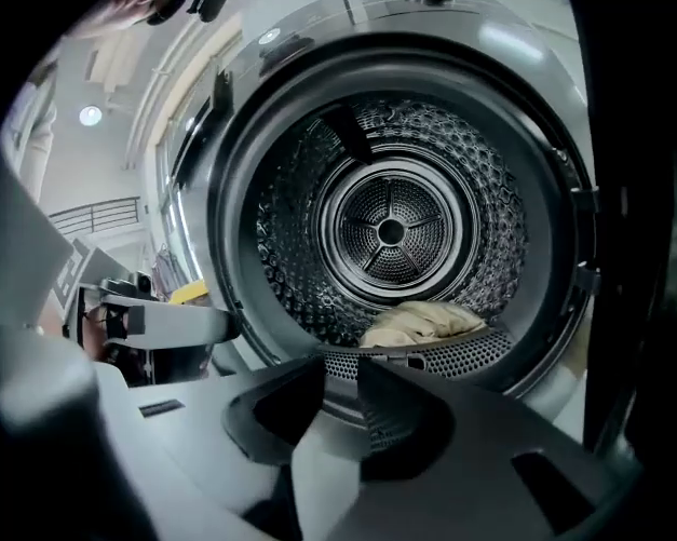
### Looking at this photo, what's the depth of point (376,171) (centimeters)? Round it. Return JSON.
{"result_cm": 52}

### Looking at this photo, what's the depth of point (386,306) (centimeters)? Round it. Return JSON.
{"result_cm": 58}

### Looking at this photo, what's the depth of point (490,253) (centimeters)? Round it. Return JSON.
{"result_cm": 40}

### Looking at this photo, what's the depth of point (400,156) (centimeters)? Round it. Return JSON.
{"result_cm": 47}

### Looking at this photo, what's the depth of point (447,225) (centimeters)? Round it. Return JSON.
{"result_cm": 49}

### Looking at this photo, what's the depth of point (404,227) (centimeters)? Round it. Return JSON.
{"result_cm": 56}

